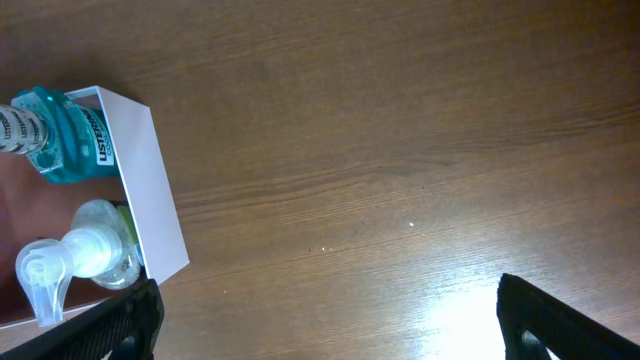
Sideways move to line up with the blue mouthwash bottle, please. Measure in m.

0.202 left

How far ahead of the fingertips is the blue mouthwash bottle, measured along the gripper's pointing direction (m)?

0.165

